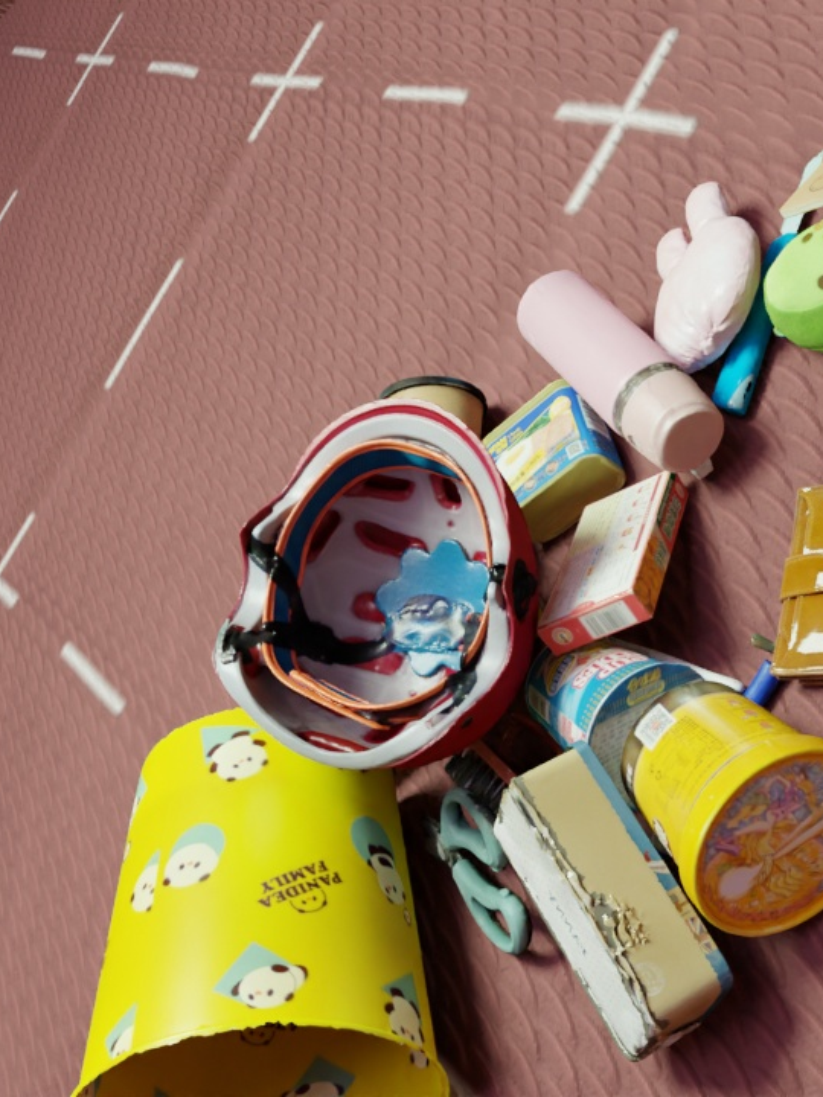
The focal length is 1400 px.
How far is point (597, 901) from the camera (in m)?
0.78
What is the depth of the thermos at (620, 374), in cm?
101.5
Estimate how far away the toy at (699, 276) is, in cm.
103.1
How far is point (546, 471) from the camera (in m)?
1.04
